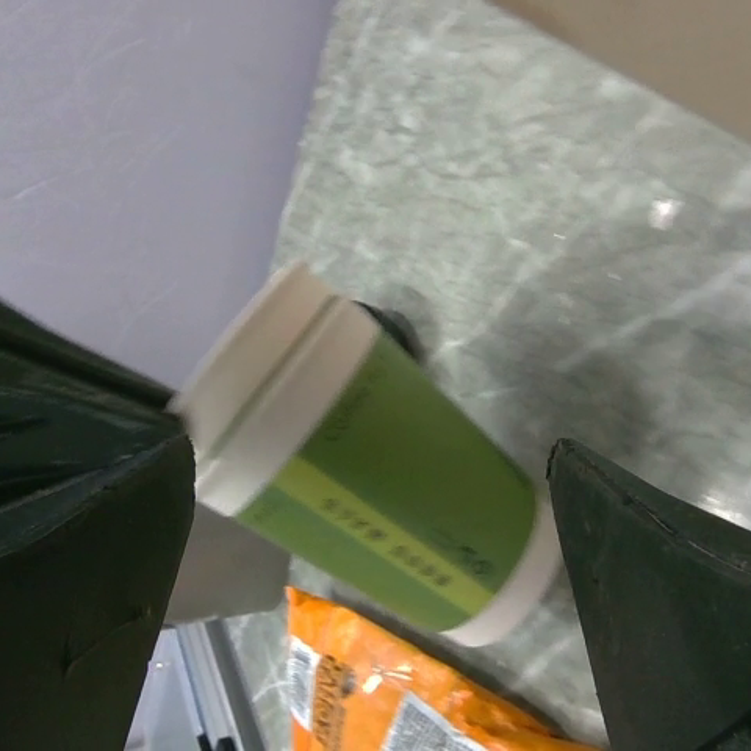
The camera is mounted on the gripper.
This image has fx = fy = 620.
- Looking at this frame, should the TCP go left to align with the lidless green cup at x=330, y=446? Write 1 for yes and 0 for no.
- 1
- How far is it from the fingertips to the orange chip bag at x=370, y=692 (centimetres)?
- roughly 19 cm
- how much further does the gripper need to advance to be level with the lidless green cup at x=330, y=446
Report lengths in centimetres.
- roughly 1 cm
